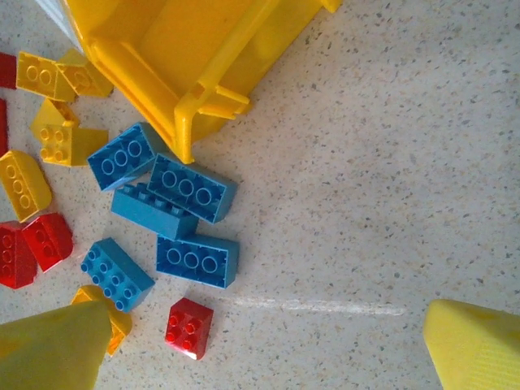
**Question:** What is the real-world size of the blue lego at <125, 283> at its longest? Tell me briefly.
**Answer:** That's around 6.5 centimetres.

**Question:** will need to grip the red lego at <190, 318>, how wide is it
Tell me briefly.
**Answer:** Approximately 3.4 centimetres.

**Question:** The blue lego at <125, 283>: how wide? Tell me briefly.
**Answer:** Just about 3.5 centimetres.

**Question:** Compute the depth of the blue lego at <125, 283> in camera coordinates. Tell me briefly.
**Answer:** It's about 27.8 centimetres away.

